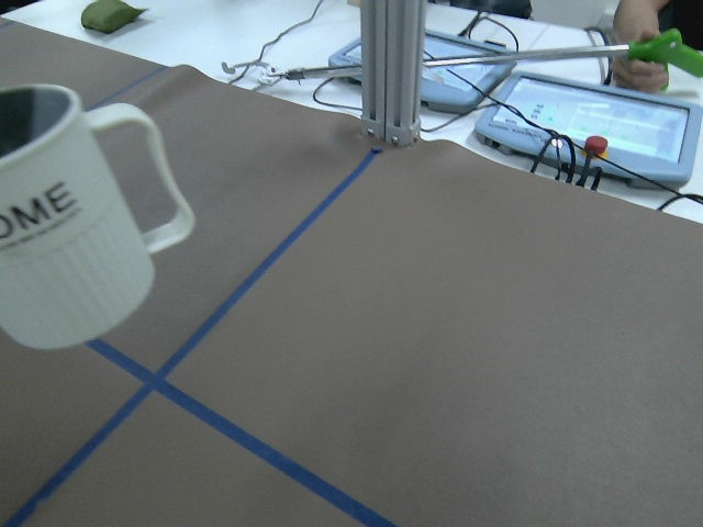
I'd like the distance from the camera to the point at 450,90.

That's 842 mm.

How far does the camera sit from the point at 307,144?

The camera is 614 mm from the point at 307,144.

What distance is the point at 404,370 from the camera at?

Roughly 389 mm.

